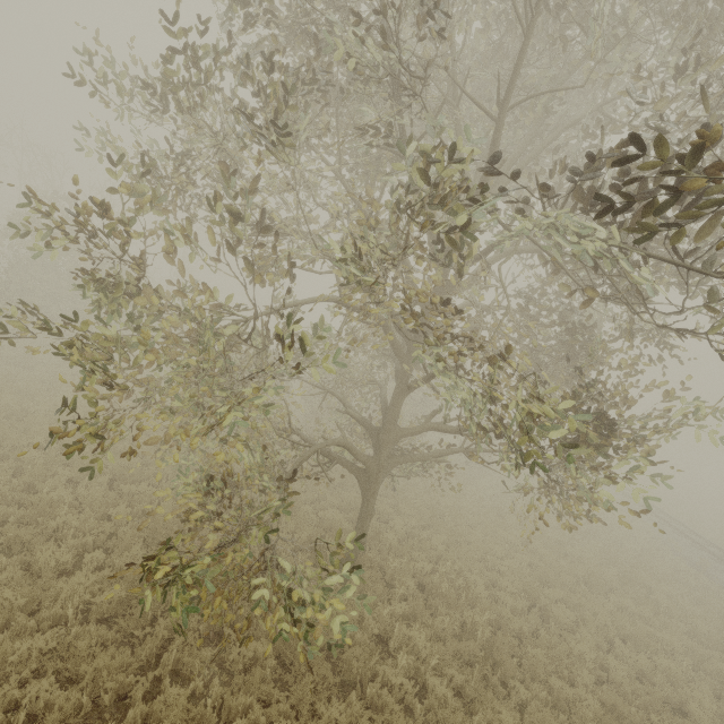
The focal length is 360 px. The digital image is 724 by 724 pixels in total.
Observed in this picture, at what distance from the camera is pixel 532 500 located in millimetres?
8148

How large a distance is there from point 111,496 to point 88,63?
353 inches

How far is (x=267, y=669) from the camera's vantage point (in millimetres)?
6387

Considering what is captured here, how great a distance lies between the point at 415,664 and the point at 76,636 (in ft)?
20.8

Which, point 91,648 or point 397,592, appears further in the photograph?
point 397,592

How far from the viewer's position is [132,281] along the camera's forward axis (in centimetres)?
536

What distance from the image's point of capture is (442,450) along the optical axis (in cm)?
932

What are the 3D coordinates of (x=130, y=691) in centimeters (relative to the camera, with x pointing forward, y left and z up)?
(572, 365, -521)

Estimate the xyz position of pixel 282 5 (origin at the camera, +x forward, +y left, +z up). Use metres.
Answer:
(7.10, 1.56, 7.00)

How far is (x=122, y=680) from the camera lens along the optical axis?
560 centimetres

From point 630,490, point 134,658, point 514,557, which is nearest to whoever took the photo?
point 134,658

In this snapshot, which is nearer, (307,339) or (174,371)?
(307,339)

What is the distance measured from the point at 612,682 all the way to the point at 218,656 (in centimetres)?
967

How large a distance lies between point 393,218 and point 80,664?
8.07m

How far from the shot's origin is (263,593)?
4.99 m

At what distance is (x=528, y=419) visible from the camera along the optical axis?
4.39 meters

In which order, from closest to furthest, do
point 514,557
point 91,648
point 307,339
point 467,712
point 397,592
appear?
point 307,339 → point 91,648 → point 467,712 → point 397,592 → point 514,557

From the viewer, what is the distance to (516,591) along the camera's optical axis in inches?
428

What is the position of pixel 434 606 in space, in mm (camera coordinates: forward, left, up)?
(9477, -1910, -6411)

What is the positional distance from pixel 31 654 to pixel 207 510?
3.12 metres

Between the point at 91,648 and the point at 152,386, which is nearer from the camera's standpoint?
the point at 152,386
